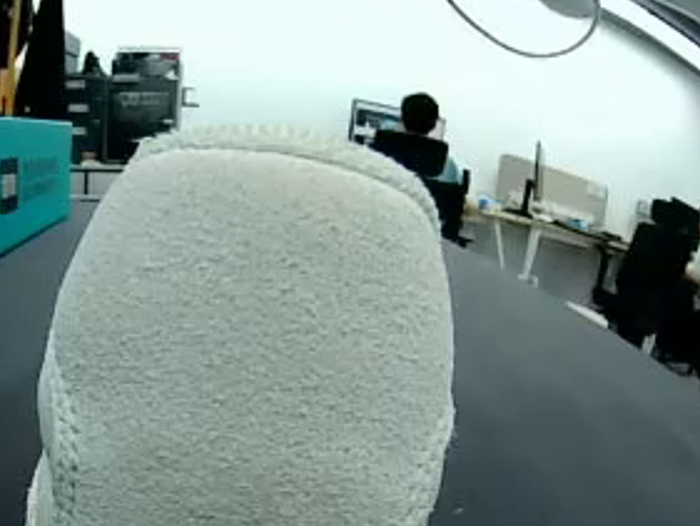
Operator: Which object lies further away from the lens, pixel (26, 135) or pixel (190, 88)?
A. pixel (190, 88)
B. pixel (26, 135)
Robot: A. pixel (190, 88)
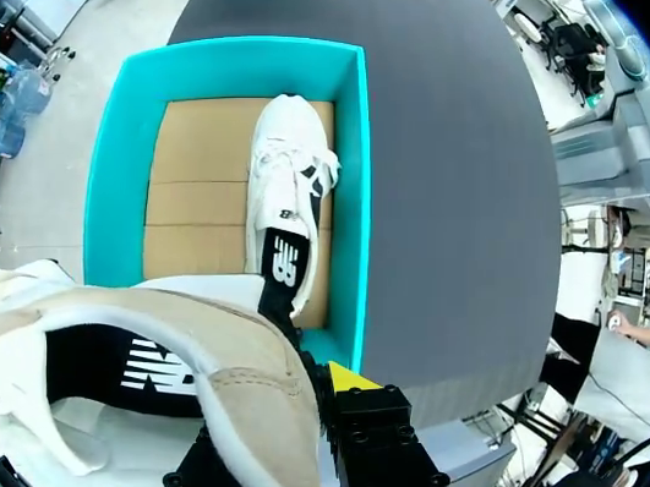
Operator: Which object lies further away from the lens, pixel (424, 379) or pixel (152, 124)?
A. pixel (152, 124)
B. pixel (424, 379)
Robot: B. pixel (424, 379)
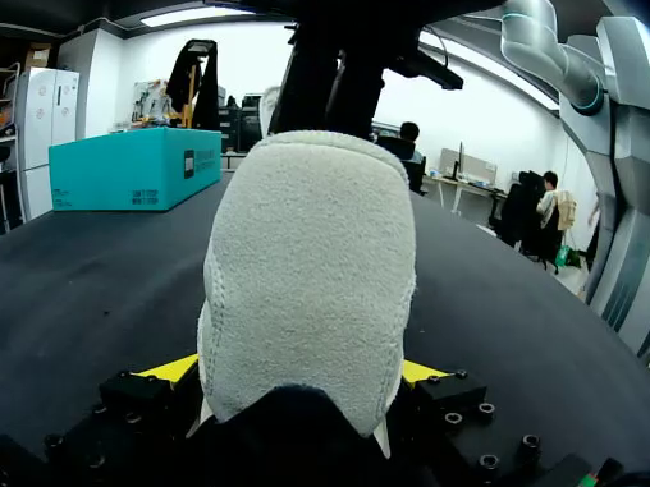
Operator: Which object lies further away from the lens, pixel (445, 188) or pixel (243, 118)?
A. pixel (243, 118)
B. pixel (445, 188)
Robot: B. pixel (445, 188)
